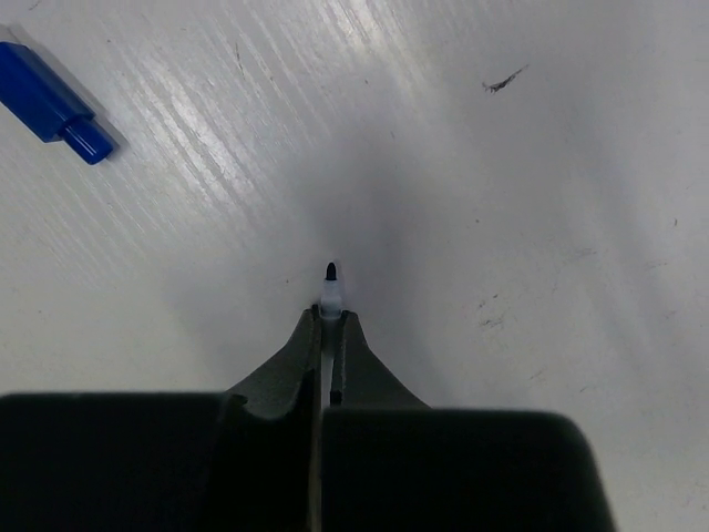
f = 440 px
Q1. Camera-to-surface at [591, 366] range? Give it in centimetres. Roughly is fine.
A1. 16cm

Q2. Please identify which of the surface at [359, 374] and the surface at [605, 67] is nearest the camera.
A2. the surface at [359, 374]

Q3. How far is it from the surface at [327, 52] over to the surface at [591, 366]? Give it in centimetres. Roughly is fine.
A3. 15cm

Q4. When you look at this picture and think about how far things are from the camera, which would you say is nearer, the surface at [453, 288] or the surface at [327, 52]?
A4. the surface at [327, 52]

Q5. What's the depth of the surface at [85, 89] in this frame? Give it in centimetres. Roughly is fine.
A5. 13cm

Q6. How far is the surface at [295, 141] from me, looking through this camera? Give it in centimetres. Roughly is fine.
A6. 13cm

Q7. Let me check the distance from the surface at [453, 288] to the surface at [605, 67]. Give it in centimetres. Roughly is fine.
A7. 8cm

